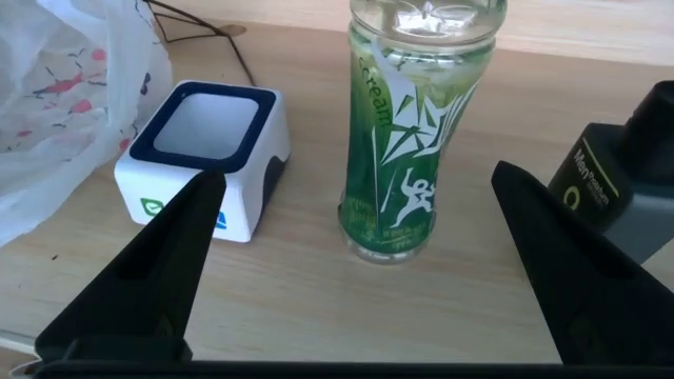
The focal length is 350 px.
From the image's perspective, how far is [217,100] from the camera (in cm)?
27.5

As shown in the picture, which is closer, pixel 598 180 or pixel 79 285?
pixel 598 180

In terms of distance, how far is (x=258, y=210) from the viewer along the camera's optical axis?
26.3cm

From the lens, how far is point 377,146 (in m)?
0.179

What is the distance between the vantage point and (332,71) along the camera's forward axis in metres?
0.455

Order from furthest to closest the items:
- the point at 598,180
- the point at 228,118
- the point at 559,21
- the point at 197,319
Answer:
the point at 559,21 → the point at 228,118 → the point at 197,319 → the point at 598,180

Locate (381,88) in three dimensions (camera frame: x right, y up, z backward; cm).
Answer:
(2.1, 4.6, -15.6)

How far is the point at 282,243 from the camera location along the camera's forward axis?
0.267m

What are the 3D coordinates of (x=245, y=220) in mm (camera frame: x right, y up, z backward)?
(-64, -21, -243)

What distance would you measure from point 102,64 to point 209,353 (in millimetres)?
403

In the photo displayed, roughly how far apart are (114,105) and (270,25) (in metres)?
0.348

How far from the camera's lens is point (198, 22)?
0.554 metres

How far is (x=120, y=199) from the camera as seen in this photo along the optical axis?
294mm

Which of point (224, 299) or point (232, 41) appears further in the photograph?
point (232, 41)

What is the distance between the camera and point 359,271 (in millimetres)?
252

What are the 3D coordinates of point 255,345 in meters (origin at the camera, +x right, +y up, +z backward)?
(-0.051, -0.098, -0.216)

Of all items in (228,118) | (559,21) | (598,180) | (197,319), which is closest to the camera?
(598,180)

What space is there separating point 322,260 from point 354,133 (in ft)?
0.365

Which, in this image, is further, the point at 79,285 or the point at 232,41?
the point at 232,41

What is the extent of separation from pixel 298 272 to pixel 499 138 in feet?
0.838

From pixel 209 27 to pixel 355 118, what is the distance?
18.83 inches

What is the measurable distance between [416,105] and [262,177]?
0.142 meters

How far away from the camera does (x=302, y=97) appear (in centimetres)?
41.0
